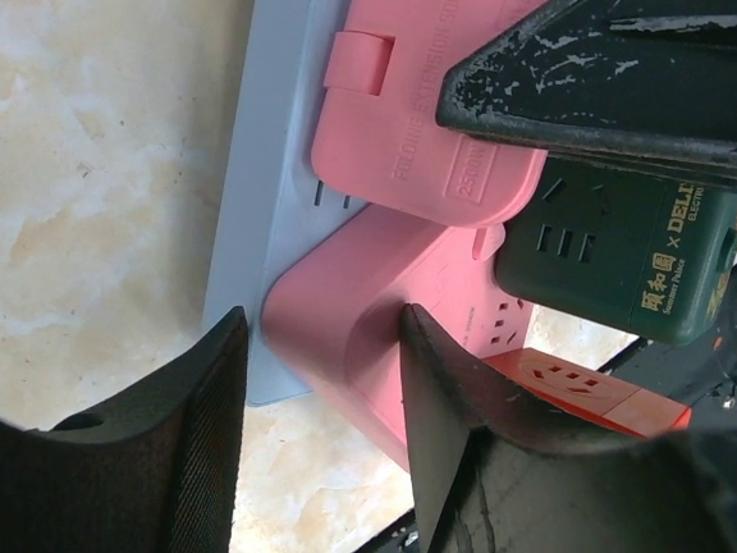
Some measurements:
Q1. gripper pushed 3 cm where it points... still short of the dark green socket cube?
A: No
B: Yes
A1. A

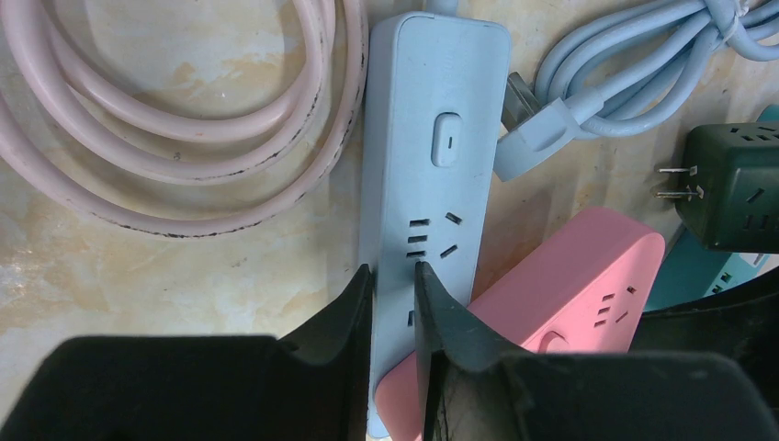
Q2. gripper pushed 3 cm where it points... still short of the dark green socket cube?
A: No
B: Yes
A2. B

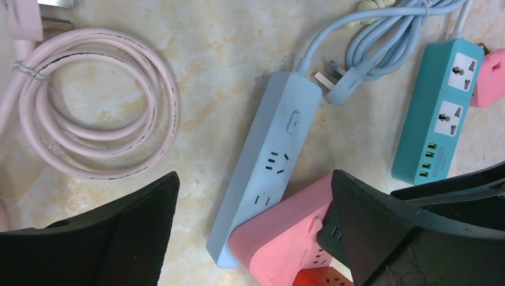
Q3. gripper pushed 7 cm where it points... still short of the pink plug located at (489, 86)?
A: Yes
B: No
A3. A

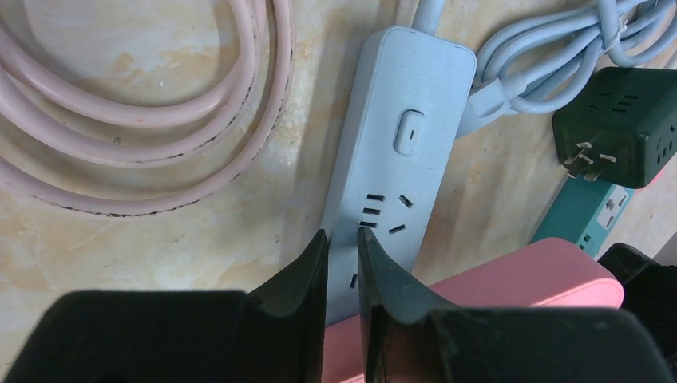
Q4. gripper pushed 20 cm where it points... still short of the teal power strip?
A: No
B: Yes
A4. A

